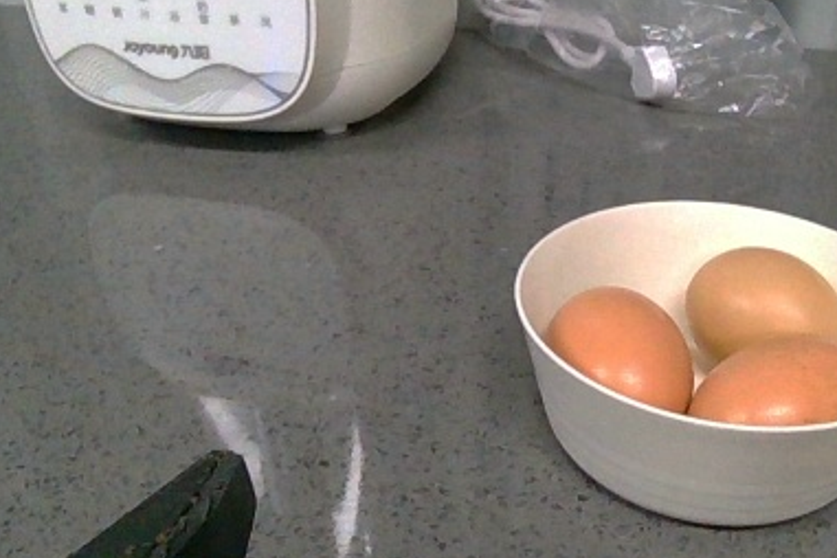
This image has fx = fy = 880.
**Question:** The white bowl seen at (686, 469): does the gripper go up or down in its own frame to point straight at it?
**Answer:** down

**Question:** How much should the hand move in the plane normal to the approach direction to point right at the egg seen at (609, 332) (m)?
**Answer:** 0.016 to the right / 0.064 down

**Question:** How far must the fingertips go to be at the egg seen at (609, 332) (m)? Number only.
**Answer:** 0.144

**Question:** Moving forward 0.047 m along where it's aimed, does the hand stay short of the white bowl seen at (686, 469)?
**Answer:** Yes

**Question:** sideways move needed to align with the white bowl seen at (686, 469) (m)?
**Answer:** 0.033 to the right

